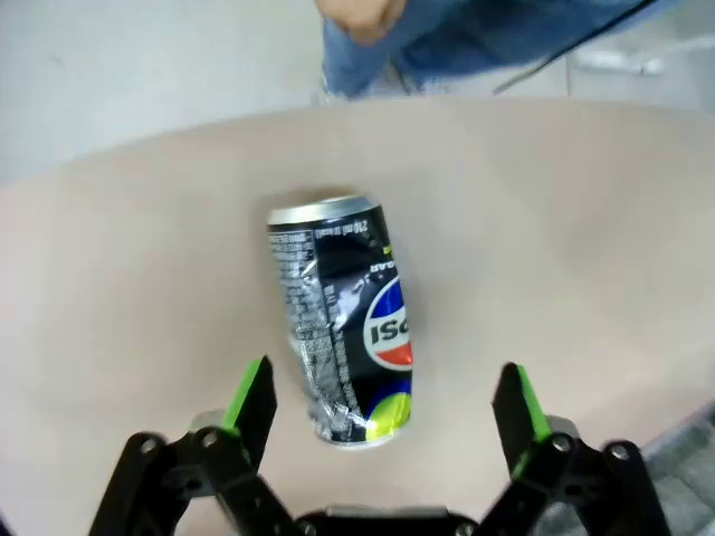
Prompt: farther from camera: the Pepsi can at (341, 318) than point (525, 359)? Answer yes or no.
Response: no

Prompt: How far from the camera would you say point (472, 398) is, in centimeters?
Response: It's about 24.0 centimeters away.

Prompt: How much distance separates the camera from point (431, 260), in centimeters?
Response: That's 21.7 centimeters.

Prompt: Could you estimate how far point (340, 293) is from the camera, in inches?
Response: I'd say 6.6 inches.

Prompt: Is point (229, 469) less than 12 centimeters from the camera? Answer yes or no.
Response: yes

